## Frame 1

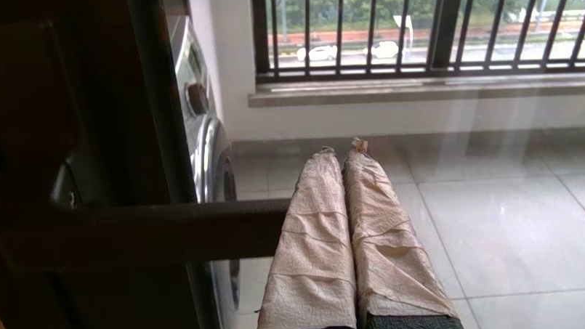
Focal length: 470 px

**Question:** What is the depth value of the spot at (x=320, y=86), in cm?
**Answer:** 205

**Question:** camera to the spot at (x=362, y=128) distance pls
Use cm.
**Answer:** 212

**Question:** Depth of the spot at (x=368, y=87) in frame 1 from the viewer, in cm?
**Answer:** 204

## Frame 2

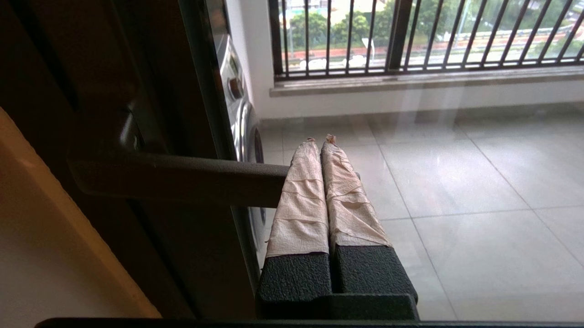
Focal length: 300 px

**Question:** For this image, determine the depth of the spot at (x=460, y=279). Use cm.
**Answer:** 121

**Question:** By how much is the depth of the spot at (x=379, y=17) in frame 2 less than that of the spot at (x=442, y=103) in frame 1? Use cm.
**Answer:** 31

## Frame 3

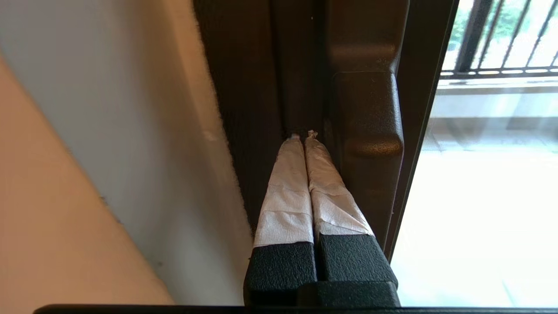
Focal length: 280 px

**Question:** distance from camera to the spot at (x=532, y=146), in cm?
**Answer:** 160

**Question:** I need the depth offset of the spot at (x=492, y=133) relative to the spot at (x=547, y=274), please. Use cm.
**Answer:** 63

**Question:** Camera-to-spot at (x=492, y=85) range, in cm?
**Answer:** 179

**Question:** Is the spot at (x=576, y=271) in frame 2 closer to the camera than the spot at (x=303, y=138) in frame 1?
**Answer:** Yes

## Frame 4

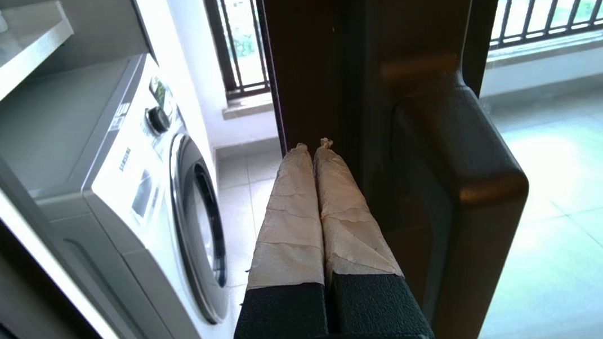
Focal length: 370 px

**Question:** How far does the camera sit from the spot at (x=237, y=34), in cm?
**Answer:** 182

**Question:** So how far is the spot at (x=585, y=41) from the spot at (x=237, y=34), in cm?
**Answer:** 183

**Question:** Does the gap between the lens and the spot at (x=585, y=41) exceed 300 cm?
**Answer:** No

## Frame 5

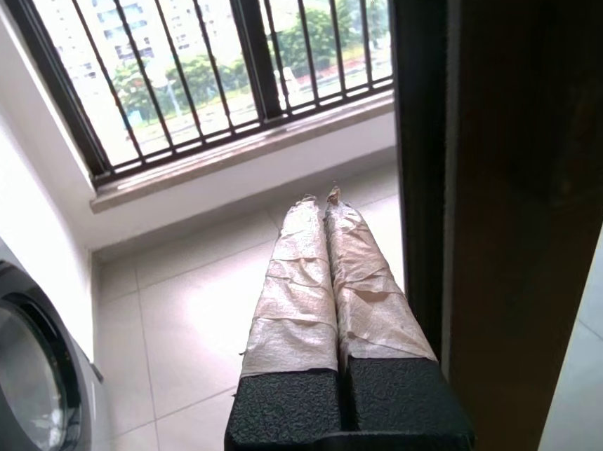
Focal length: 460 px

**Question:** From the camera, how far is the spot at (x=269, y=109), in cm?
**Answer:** 199

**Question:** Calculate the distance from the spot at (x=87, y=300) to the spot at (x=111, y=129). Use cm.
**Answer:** 69

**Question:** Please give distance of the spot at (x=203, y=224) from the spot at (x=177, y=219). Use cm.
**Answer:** 12

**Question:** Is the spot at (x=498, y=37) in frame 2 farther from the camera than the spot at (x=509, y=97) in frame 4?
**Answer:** No

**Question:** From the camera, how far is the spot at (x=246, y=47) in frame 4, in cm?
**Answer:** 186

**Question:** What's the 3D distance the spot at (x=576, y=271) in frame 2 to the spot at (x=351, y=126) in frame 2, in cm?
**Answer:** 134

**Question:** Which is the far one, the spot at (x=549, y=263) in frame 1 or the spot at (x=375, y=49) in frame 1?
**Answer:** spot at (x=375, y=49) in frame 1

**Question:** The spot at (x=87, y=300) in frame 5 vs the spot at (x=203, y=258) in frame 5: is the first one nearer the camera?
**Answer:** Yes

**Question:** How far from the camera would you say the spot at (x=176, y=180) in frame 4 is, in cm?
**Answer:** 77

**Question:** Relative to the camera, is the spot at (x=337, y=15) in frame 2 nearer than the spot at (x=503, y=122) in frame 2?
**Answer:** Yes

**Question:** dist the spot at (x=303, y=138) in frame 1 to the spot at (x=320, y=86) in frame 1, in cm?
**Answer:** 24

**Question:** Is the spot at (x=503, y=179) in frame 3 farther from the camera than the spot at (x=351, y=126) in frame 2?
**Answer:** No

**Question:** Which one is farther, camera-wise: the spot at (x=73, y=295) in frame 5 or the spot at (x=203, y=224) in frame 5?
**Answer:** spot at (x=203, y=224) in frame 5

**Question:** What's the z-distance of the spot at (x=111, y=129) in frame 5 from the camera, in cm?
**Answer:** 180

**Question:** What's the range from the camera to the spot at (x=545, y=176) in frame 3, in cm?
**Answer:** 145

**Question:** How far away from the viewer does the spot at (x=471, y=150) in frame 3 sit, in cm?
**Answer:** 164

